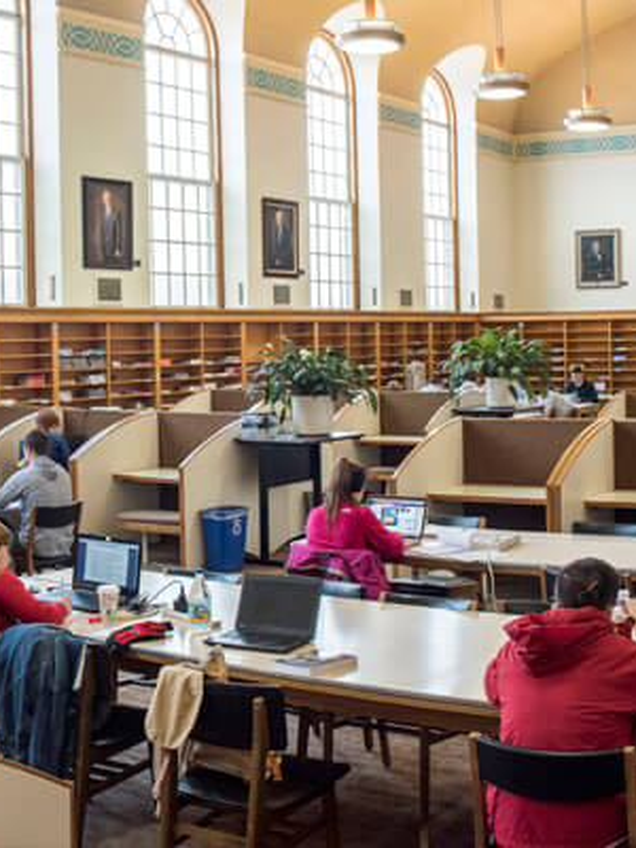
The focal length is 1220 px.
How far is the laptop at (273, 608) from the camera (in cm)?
419.5
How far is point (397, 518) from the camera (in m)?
6.227
